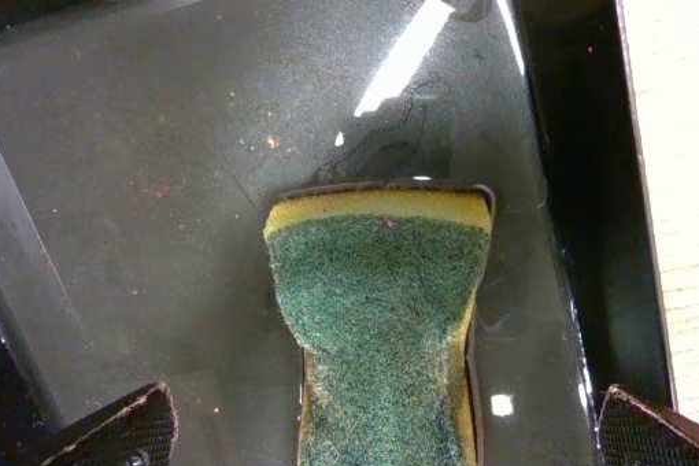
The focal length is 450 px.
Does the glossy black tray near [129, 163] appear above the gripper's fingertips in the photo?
yes
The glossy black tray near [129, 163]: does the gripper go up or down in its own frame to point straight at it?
up
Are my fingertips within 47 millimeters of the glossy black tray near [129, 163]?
no
